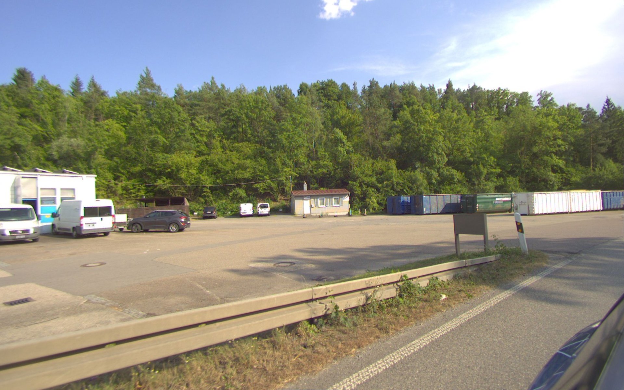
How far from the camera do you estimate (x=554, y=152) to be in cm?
6327

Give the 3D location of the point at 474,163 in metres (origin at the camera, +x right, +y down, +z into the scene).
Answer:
(30.59, -4.93, 59.12)

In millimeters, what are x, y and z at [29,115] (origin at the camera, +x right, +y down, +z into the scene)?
(-54629, -14335, 63409)

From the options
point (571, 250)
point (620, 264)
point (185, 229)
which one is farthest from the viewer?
point (185, 229)

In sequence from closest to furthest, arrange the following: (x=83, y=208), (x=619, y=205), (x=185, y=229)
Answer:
(x=83, y=208)
(x=185, y=229)
(x=619, y=205)

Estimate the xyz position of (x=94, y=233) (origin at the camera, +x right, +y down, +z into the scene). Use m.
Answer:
(-14.29, 2.70, 21.58)

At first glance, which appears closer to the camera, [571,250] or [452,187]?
[571,250]

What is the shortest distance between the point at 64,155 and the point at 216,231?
4371cm

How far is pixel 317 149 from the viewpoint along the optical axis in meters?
67.1

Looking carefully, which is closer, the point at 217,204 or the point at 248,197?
the point at 217,204

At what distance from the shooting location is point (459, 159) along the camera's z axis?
204ft

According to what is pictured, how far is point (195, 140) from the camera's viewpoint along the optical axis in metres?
63.9

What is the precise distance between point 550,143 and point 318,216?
44457mm

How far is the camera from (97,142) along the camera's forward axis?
4931cm

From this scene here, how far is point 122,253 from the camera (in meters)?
13.7

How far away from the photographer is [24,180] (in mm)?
22864

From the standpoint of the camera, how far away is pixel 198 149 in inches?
2310

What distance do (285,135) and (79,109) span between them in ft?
120

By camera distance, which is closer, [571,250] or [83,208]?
[571,250]

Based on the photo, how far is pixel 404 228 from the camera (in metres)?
21.7

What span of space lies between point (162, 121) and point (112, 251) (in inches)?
1888

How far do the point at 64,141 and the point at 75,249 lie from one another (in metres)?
48.3

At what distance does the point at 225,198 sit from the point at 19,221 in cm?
3704
